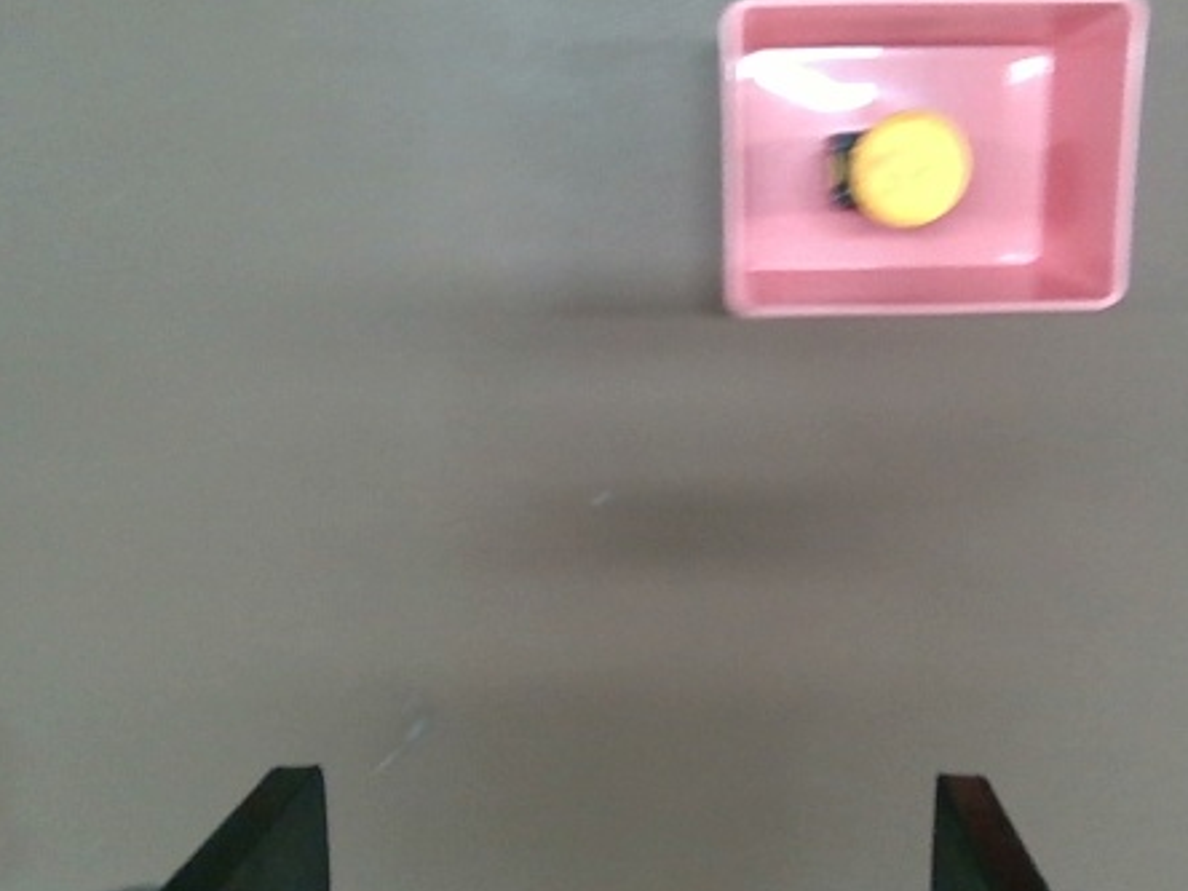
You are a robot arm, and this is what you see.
Check which of the pink bin near [1036, 73] and the yellow button near [911, 164] is farther from the camera.
A: the yellow button B: the pink bin
Answer: B
check: width of the yellow button near [911, 164] < 1 in?
A: No B: Yes
Answer: A
